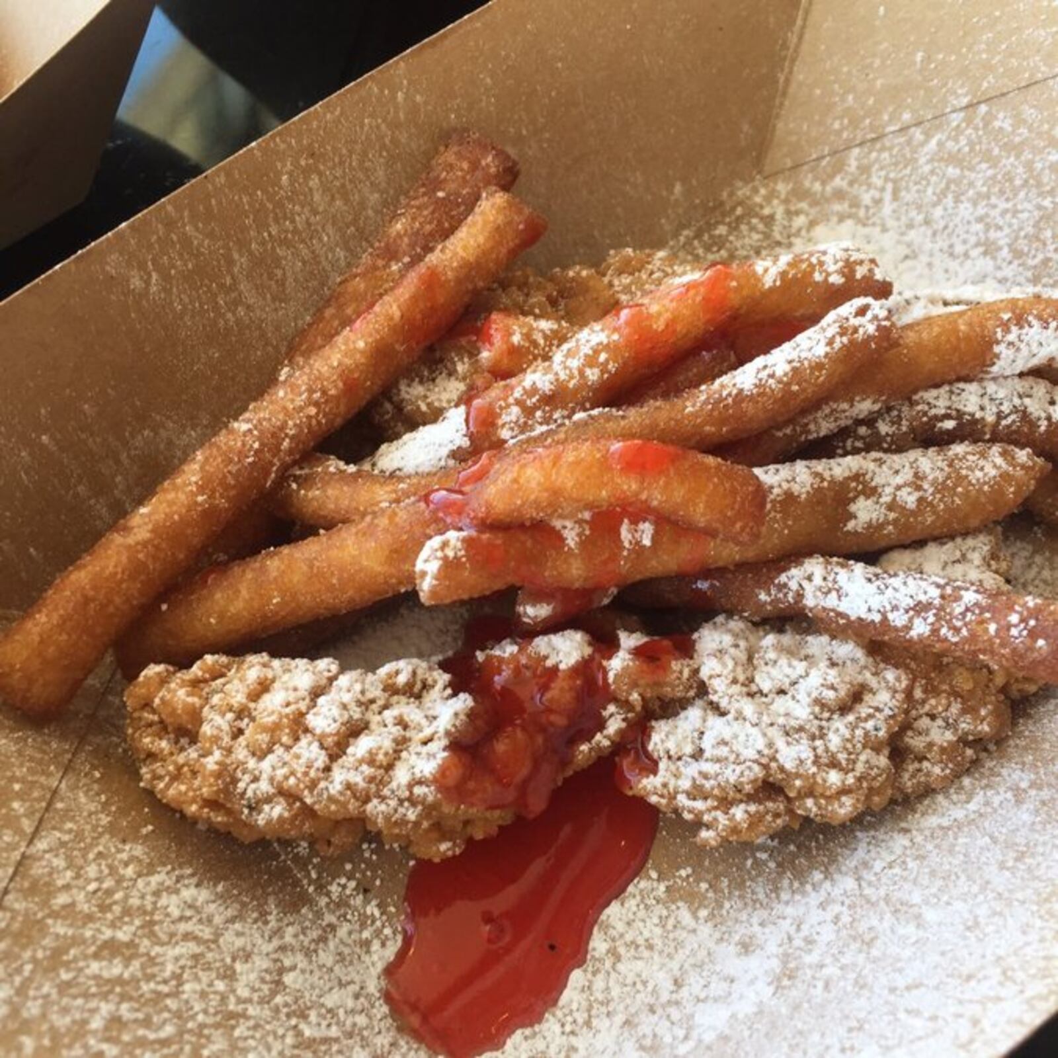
### What depth does the camera see the fried chicken tender @ 338,746 at? (in millimetres) Number only.
232

### Could you tell me how long the fried chicken tender @ 338,746 is in the real world? (in millimetres) Number only.
77

### The fried dough stick @ 788,525 — real length? (in millimetres) Number only.
90

### How wide should I open the fingers to get around the fried dough stick @ 788,525? (in millimetres) Number only.
13

### 48 millimetres wide hole, the fried chicken tender @ 338,746 pass or not
yes

